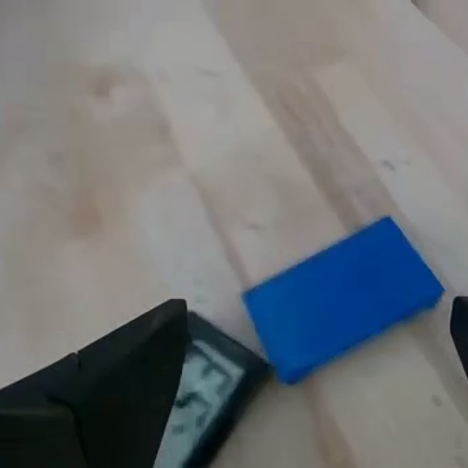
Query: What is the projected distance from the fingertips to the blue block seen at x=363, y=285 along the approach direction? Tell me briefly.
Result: About 3.3 centimeters.
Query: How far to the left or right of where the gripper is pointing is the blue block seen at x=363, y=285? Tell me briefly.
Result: Something like 1.8 centimeters to the right.
